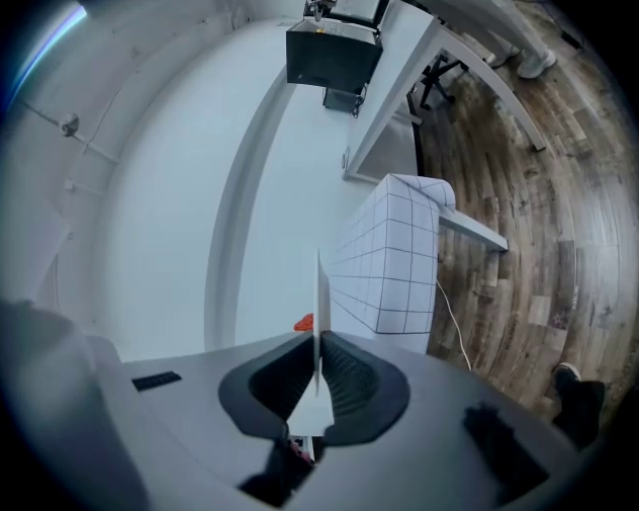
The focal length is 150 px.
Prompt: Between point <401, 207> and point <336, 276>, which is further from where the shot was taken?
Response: point <336, 276>

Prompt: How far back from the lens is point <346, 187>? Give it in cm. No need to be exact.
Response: 98 cm

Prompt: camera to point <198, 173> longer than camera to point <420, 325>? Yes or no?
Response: yes

